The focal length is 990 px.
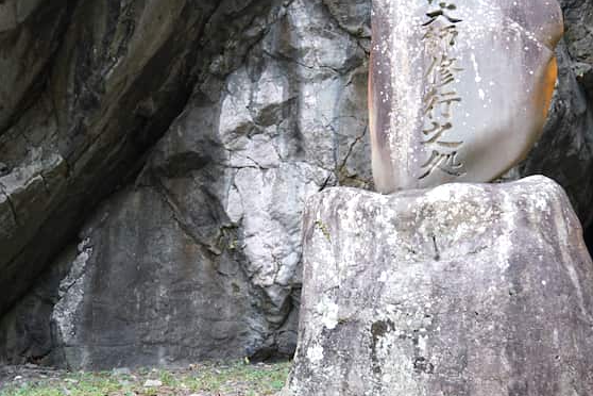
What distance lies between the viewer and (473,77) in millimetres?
5482

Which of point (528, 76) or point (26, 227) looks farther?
point (26, 227)

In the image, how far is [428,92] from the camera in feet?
18.3

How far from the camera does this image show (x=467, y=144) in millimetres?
5449

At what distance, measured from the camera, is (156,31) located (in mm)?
7930

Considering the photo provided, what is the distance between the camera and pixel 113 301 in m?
8.47

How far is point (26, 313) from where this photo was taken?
28.5 ft

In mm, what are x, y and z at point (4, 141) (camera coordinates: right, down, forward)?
(-2373, -463, 8000)

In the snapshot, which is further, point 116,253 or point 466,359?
point 116,253

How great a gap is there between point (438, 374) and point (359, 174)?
12.4 feet

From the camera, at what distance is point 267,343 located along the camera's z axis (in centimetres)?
837

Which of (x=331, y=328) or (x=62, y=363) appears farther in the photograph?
(x=62, y=363)

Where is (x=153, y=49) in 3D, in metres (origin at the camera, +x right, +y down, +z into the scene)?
(-1.17, -1.21, 8.02)

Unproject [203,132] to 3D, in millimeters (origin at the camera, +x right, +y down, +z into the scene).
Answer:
(-810, -570, 8572)

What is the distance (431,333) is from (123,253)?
430 cm

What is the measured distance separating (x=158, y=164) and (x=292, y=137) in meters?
1.21

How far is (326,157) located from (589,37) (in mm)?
2720

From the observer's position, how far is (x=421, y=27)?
18.8ft

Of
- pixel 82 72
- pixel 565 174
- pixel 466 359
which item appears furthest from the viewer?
pixel 565 174

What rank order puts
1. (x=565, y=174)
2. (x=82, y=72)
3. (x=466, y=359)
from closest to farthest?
(x=466, y=359) < (x=82, y=72) < (x=565, y=174)

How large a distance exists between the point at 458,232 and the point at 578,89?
4.65m

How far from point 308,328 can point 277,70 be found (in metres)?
3.73

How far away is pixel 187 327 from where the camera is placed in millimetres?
8434
